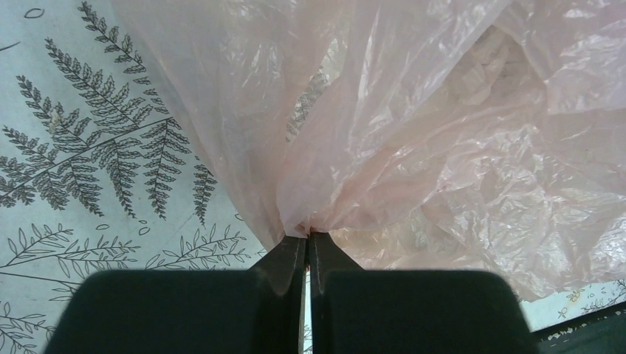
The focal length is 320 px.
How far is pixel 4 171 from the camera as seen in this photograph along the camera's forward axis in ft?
0.41

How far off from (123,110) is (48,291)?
8.6 cm

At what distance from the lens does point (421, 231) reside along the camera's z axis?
18.4 centimetres

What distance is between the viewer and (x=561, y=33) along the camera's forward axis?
7.13 inches

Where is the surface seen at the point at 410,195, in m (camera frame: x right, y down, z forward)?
(0.052, 0.008, 0.173)

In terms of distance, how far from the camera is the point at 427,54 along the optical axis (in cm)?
16.4

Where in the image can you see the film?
[413, 125]

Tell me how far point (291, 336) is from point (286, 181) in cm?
8.7

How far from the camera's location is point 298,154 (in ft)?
0.48

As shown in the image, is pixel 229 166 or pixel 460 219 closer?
pixel 229 166

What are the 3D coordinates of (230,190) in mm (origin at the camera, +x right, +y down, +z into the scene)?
(-40, 5, 152)

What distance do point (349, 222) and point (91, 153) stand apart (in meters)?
0.12

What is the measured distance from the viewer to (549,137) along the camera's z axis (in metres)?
0.20

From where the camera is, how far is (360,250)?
0.17 metres

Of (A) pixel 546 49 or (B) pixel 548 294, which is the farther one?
(B) pixel 548 294

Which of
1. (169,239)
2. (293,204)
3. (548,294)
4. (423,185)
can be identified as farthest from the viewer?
(548,294)

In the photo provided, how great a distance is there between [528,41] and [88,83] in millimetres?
225

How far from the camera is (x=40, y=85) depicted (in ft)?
0.41
